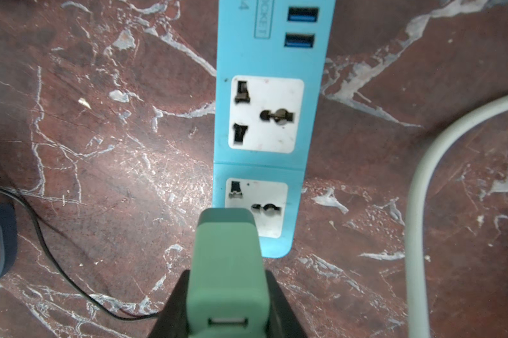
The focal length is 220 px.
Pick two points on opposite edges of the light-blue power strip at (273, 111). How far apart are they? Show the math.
Real size ~ 4.9 cm
Edge pixels: (216, 109), (315, 114)
Apparent size = sqrt((315 - 216)**2 + (114 - 109)**2) = 99 px
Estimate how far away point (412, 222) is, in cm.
11.3
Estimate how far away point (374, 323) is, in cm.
18.2
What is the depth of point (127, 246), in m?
0.181
